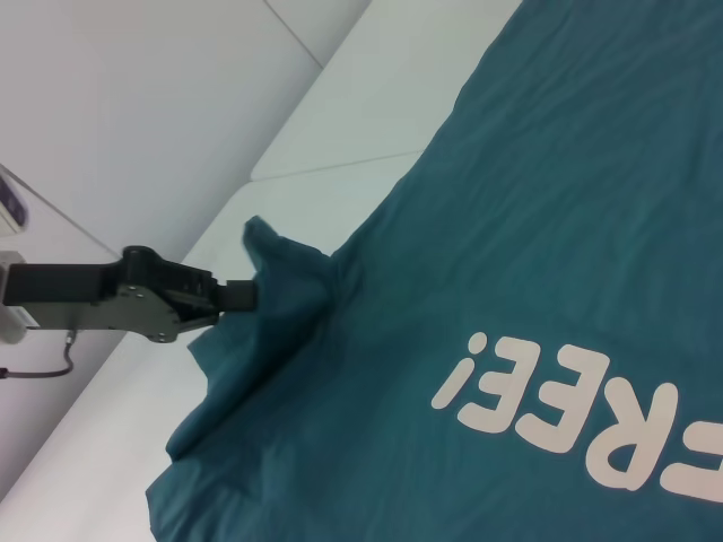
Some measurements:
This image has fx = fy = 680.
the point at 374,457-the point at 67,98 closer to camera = point at 374,457
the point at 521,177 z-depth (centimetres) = 47.7
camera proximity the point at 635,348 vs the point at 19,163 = point at 635,348
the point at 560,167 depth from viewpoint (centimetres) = 45.4
